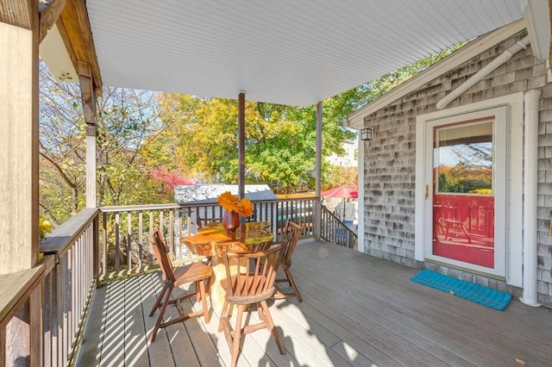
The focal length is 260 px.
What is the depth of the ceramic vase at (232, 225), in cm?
287.1
